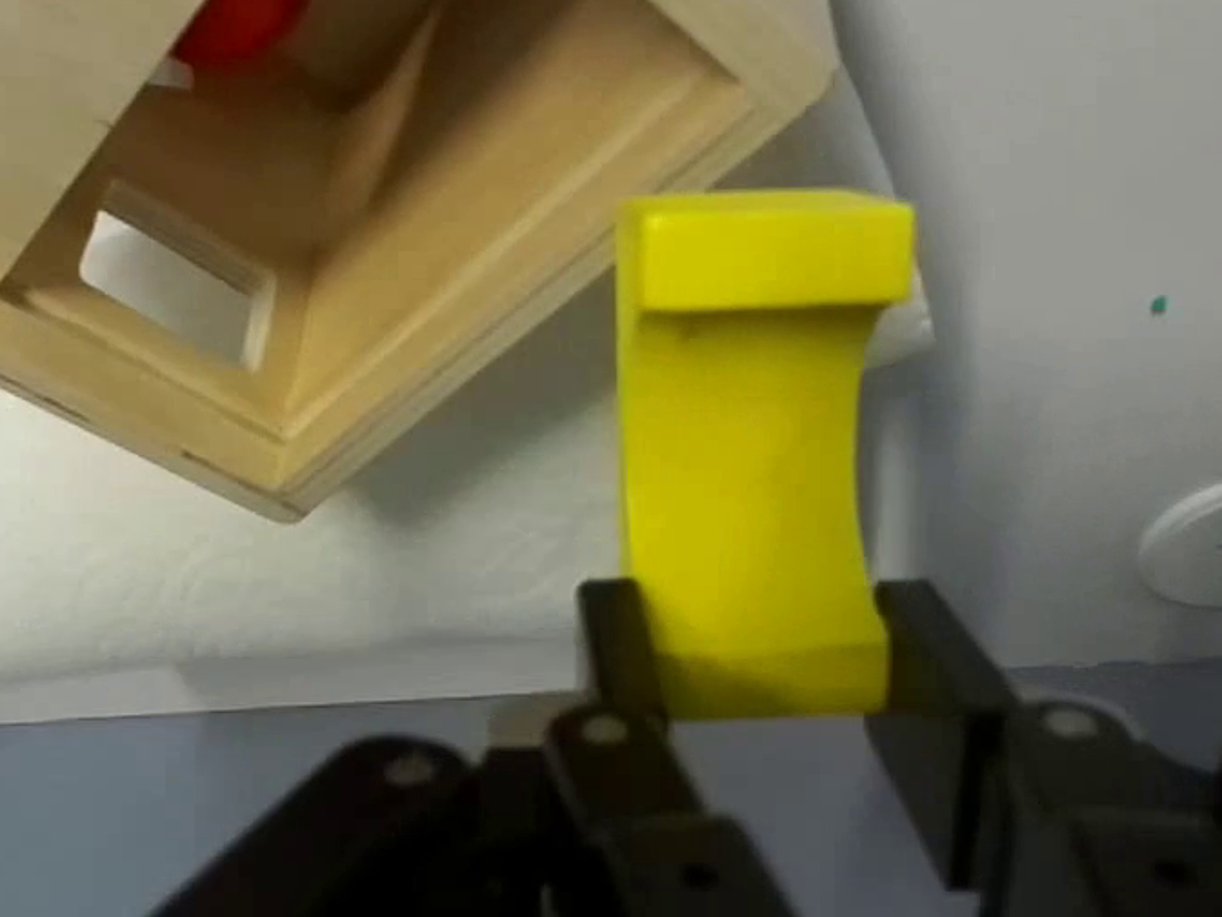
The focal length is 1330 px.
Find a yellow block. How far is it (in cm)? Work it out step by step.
Position in the image: (761, 273)
Edges: (766, 193), (766, 714)
Span in the image = 714 − 193 = 521 px
Actual span ≈ 6.3 cm
Depth = focal length × actual span ÷ span in the image = 1330 × 6.3 ÷ 521 = 16.1 cm
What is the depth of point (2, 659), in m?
0.404
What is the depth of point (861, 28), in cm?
33.1
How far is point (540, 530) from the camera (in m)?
0.363
